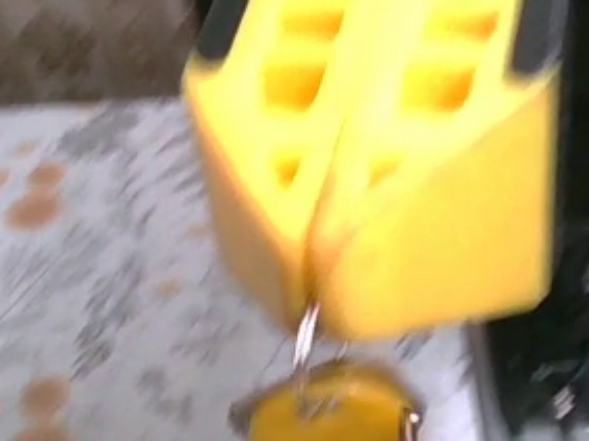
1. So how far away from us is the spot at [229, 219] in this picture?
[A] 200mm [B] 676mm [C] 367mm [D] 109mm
[D]
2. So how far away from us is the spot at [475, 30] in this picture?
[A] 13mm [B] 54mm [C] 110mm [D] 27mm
[C]
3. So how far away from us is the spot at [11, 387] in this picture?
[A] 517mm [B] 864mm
[A]
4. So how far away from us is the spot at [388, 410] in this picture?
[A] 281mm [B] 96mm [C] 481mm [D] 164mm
[B]
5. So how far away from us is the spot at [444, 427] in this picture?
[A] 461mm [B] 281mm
[A]
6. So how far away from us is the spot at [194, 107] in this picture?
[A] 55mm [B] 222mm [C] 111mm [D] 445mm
[C]
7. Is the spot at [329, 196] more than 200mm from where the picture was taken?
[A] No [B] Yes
[A]
